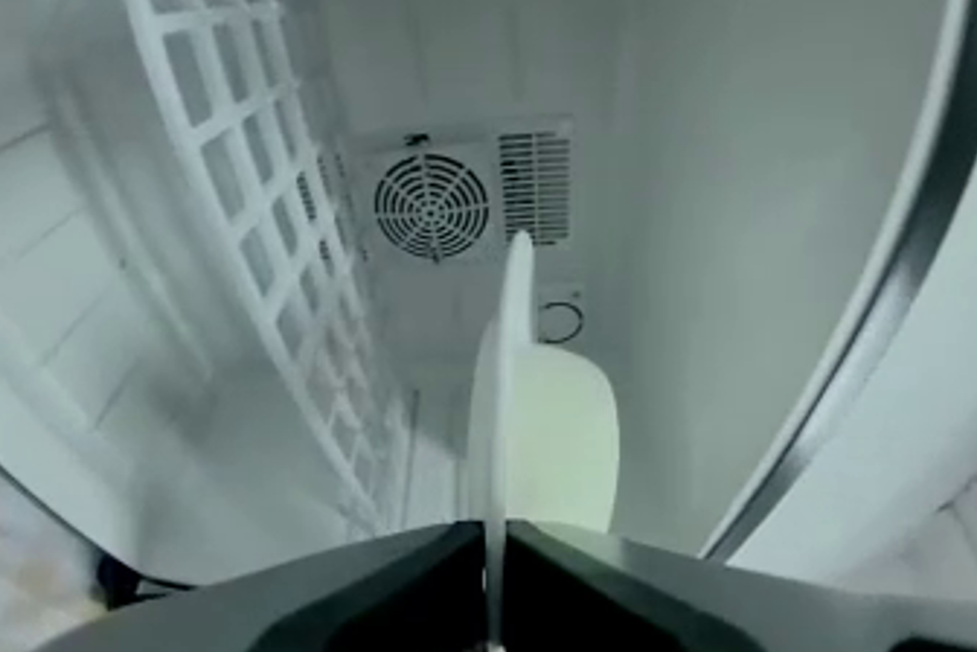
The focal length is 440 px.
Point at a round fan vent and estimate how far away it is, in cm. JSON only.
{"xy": [428, 199], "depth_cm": 29.0}
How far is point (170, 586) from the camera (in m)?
0.269
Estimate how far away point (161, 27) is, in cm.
9.9
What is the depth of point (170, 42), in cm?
10.5
